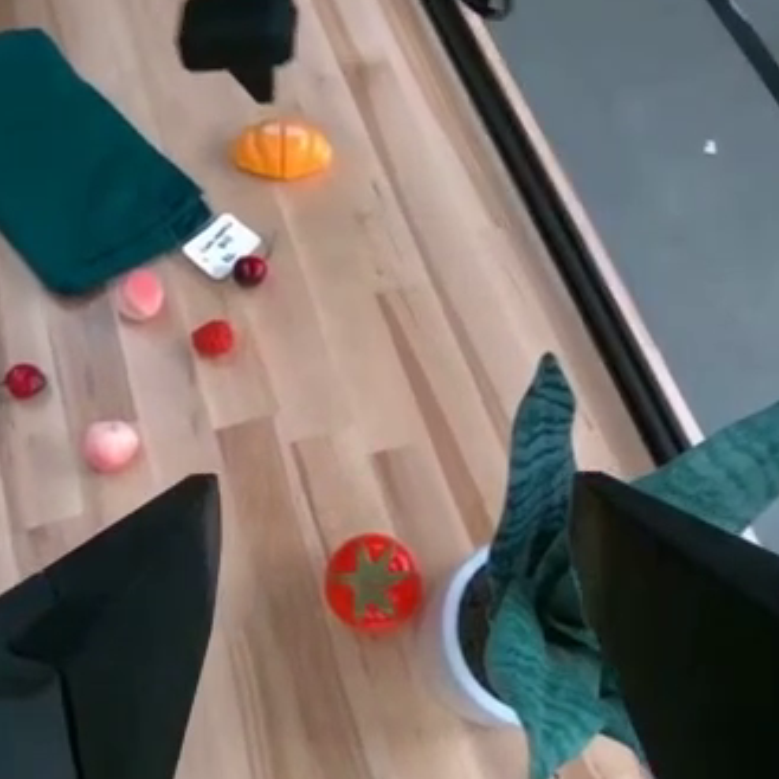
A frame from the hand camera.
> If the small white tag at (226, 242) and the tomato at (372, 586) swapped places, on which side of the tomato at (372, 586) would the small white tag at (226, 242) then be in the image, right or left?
right
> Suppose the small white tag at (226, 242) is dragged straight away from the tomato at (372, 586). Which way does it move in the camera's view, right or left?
left
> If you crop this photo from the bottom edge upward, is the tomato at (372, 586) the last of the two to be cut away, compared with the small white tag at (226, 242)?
no
